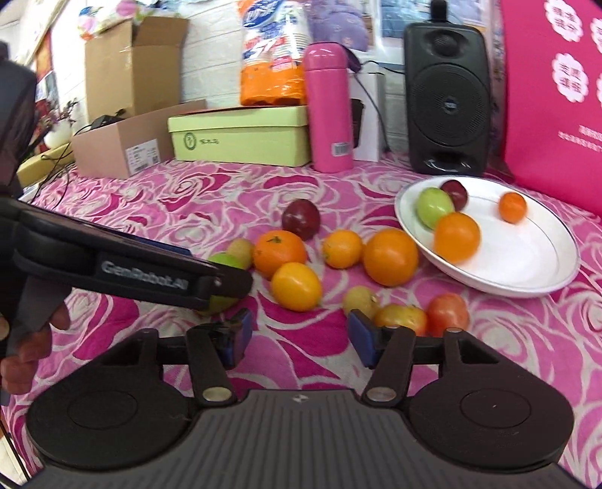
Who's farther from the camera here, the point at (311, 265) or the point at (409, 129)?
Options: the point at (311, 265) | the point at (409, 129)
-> the point at (409, 129)
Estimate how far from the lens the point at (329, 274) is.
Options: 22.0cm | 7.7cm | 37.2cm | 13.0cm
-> 22.0cm
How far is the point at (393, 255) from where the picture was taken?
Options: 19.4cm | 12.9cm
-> 19.4cm
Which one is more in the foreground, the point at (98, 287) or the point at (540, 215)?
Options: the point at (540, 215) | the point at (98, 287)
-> the point at (98, 287)
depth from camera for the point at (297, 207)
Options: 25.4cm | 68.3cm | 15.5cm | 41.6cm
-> 25.4cm
